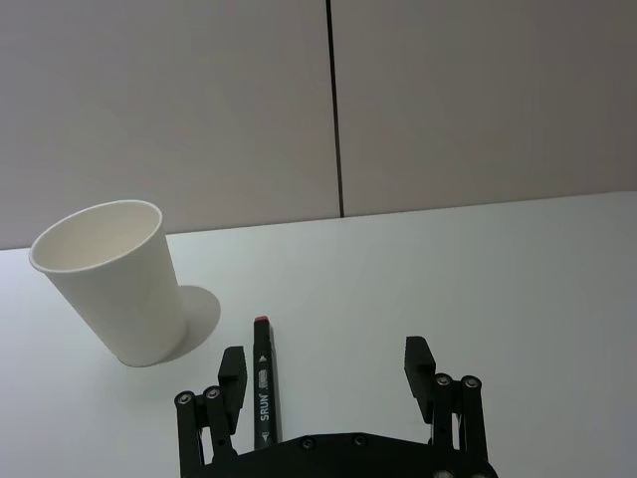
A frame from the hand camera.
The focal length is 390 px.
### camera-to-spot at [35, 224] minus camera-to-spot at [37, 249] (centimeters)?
~19.0 centimeters

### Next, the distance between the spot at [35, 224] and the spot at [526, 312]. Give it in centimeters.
~51.7 centimeters

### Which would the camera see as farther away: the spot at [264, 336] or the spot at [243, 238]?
the spot at [243, 238]

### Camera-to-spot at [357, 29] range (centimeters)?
~33.7 centimeters

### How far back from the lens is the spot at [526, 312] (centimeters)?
~31.3 centimeters

